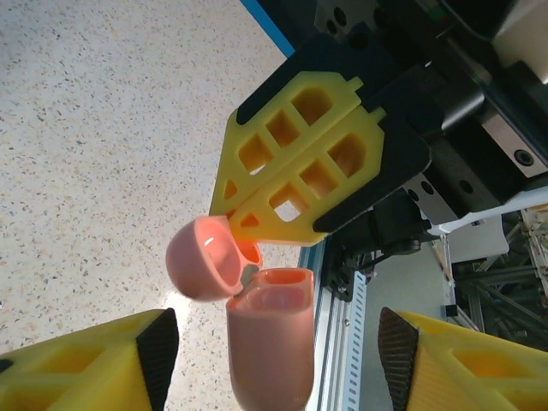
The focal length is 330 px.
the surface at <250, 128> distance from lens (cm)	11
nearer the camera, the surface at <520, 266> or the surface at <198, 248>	surface at <198, 248>
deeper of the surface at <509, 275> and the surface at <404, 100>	surface at <509, 275>
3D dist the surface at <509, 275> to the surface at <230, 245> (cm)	376
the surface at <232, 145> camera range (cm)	11
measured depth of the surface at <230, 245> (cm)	10
